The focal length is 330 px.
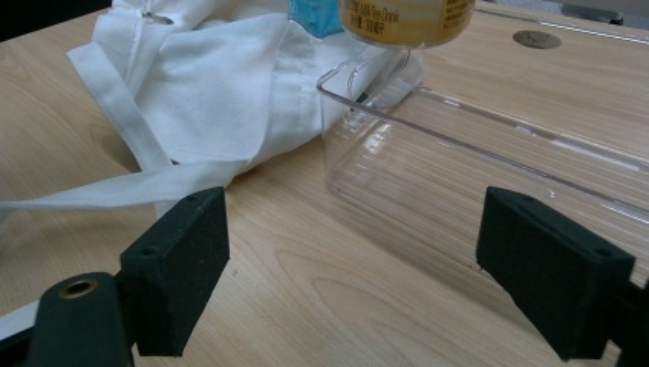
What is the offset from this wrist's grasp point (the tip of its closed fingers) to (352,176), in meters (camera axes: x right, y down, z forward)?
(0.012, -0.011, 0.127)

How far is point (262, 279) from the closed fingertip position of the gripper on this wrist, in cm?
9.9

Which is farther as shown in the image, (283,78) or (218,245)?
(283,78)

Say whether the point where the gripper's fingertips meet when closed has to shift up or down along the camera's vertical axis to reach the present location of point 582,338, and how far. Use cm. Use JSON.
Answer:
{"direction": "down", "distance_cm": 2.5}

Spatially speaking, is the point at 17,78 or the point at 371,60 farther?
the point at 17,78

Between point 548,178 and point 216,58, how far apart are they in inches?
9.82

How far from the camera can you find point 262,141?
0.710 feet

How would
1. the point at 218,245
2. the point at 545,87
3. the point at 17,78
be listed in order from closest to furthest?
1. the point at 218,245
2. the point at 545,87
3. the point at 17,78

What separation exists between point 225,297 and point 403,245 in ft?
0.347

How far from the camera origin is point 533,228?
0.255 ft

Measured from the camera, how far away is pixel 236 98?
266 mm

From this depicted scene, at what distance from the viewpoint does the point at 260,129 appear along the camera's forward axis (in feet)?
0.741

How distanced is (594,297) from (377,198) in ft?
0.530

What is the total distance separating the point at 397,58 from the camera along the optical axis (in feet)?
0.823

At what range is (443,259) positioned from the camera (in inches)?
7.56

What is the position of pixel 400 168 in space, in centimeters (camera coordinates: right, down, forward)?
(5.6, -1.0, 24.3)

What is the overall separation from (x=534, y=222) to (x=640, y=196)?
8.25 inches

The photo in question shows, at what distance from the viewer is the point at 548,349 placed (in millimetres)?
157

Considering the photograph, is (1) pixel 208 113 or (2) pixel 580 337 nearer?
(2) pixel 580 337

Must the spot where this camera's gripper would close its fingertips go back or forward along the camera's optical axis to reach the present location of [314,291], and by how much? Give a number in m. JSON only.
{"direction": "forward", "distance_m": 0.069}

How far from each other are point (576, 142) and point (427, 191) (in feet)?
0.433

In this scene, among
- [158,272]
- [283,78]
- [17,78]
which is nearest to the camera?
[158,272]

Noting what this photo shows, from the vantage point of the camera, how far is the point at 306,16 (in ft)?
0.780

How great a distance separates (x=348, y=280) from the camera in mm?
185

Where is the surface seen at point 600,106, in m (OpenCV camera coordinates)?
(0.239, -0.067, 0.285)

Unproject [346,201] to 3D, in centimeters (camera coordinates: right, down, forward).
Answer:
(1.5, 1.2, 22.5)
